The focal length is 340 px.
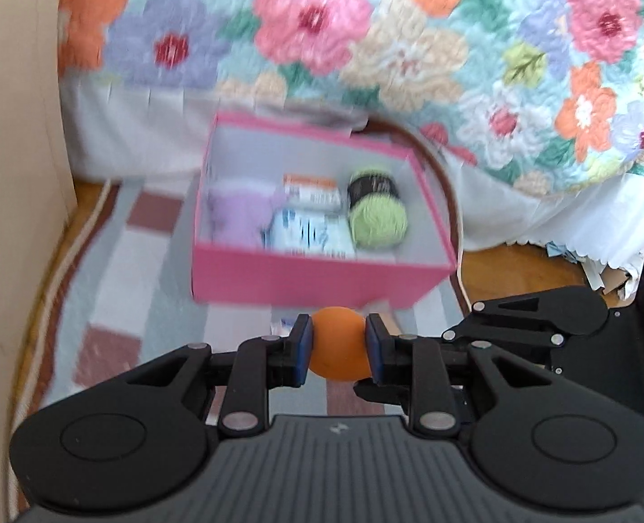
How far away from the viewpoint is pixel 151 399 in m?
0.07

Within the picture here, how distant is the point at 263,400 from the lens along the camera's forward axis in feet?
0.23

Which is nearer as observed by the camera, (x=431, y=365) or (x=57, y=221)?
(x=431, y=365)

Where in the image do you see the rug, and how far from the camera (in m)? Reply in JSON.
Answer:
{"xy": [122, 279], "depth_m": 0.330}

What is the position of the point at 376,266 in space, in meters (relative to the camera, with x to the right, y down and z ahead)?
(0.053, 0.005, 0.331)

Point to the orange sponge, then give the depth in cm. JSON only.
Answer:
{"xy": [337, 350], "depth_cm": 14.3}

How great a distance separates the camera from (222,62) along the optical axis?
36.8 cm

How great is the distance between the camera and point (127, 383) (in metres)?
0.07

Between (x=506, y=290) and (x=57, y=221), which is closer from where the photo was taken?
(x=57, y=221)

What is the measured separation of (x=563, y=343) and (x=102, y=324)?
0.39 meters

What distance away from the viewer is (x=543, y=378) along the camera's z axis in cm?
7.0

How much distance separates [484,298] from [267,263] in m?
0.40

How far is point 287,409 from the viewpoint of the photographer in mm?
316

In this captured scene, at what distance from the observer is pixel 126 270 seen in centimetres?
33.7

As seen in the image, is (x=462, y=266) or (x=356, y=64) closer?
(x=356, y=64)

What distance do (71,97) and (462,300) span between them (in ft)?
2.05

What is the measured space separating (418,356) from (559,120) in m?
0.45

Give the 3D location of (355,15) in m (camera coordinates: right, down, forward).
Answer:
(0.037, -0.294, 0.323)

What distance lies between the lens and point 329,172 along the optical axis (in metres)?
0.48
